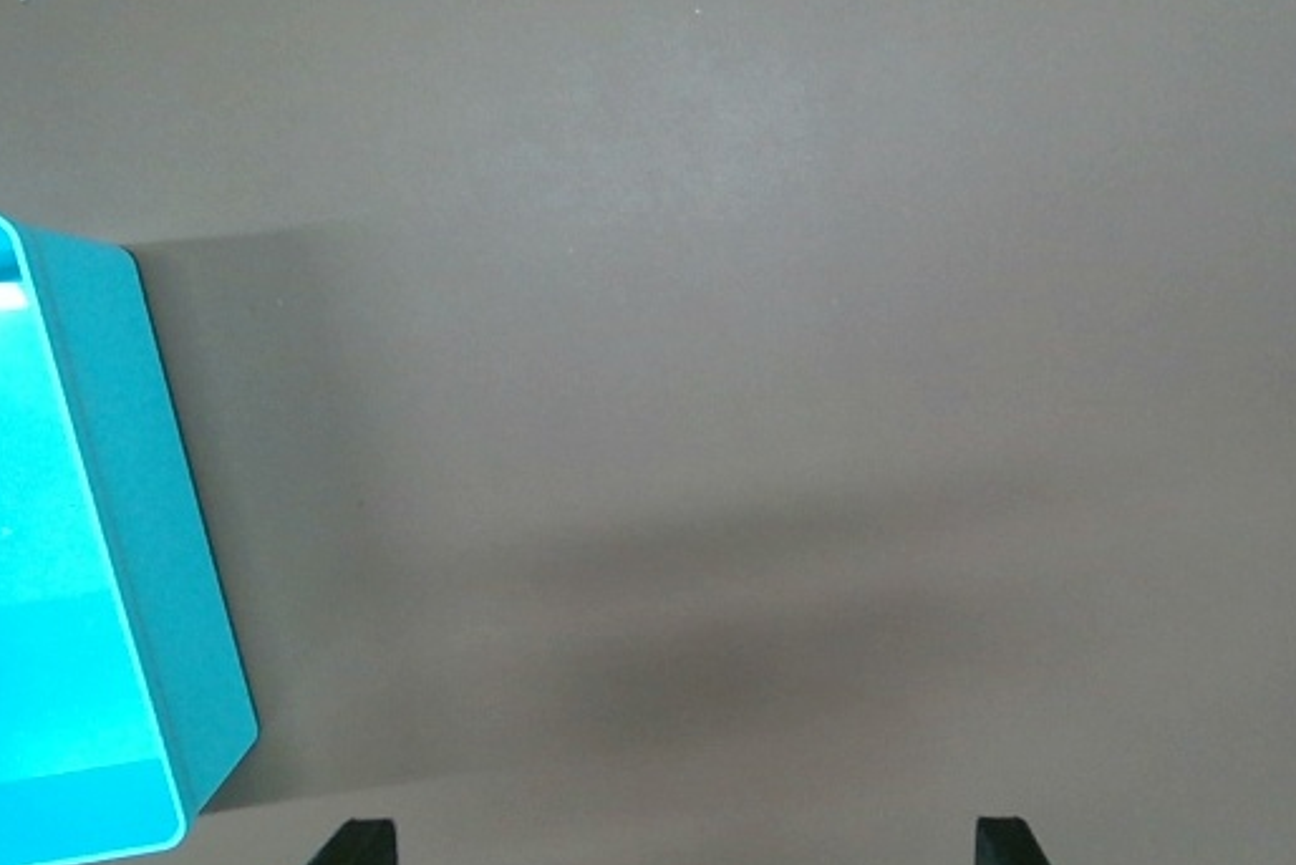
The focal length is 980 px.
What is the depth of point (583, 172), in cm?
53.5
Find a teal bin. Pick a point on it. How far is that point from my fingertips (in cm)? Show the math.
Where the fingertips would meet: pixel (690, 834), depth ≈ 16.4 cm
Teal bin: pixel (97, 717), depth ≈ 58.8 cm
Forward = object depth − fingertip depth = 58.8 − 16.4 = 42.4 cm
Right of the fingertips ≈ -38.7 cm
Down from the fingertips ≈ 9.1 cm
Straight-line distance = √(forward² + right² + down²) = √(42.4² + (-38.7)² + 9.1²) = 58.1 cm
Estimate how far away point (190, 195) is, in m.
0.533
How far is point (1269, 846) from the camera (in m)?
0.622
